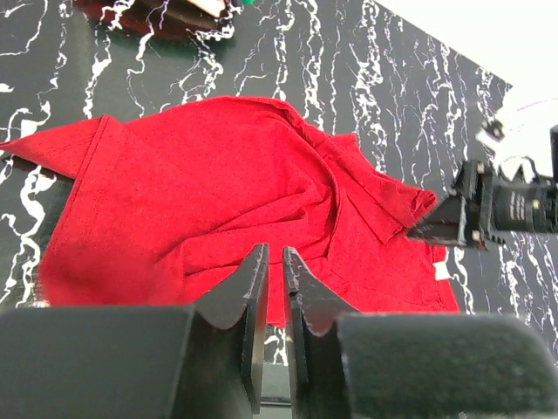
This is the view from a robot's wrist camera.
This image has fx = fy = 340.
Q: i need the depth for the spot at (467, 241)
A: 15.9 inches.
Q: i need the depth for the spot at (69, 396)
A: 1.1 inches.
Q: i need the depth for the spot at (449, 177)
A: 24.7 inches.
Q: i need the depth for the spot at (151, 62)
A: 16.8 inches.
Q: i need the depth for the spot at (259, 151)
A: 17.8 inches.
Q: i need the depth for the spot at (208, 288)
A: 14.3 inches.
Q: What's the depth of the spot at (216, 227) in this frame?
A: 15.7 inches.
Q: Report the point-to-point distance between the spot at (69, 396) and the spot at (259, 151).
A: 17.1 inches.
